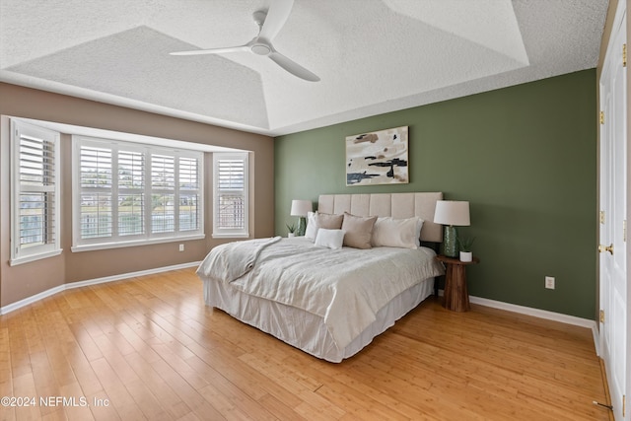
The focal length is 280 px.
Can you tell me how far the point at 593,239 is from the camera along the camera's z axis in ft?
9.21

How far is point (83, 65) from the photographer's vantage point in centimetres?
306

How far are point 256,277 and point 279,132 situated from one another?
3.62 m

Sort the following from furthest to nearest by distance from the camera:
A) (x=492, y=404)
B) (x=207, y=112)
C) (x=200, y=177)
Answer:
1. (x=200, y=177)
2. (x=207, y=112)
3. (x=492, y=404)

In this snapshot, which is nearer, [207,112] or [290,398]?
[290,398]

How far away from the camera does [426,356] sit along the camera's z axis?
7.52ft

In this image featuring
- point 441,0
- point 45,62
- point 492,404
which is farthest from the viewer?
point 45,62

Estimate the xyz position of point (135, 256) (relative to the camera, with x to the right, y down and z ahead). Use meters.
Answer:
(-3.01, 0.77, 4.69)

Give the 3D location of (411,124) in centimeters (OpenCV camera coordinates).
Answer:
(137, -122, 399)

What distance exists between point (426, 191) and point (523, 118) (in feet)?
4.34

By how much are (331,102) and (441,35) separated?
1.67 meters

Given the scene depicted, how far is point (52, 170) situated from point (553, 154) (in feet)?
20.2

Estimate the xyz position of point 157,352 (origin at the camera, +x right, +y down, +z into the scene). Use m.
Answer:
(-1.32, 1.18, 2.34)

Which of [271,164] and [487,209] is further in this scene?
[271,164]

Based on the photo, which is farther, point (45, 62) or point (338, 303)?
point (45, 62)

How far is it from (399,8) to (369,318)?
2.68 meters

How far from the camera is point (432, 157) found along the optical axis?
3816mm

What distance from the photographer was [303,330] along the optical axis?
92.3 inches

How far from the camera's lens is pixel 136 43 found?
2988 mm

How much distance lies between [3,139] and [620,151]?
550 centimetres

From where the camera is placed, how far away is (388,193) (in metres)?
4.18

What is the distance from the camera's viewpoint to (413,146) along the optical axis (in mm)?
3984

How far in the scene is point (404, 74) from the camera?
3287 millimetres
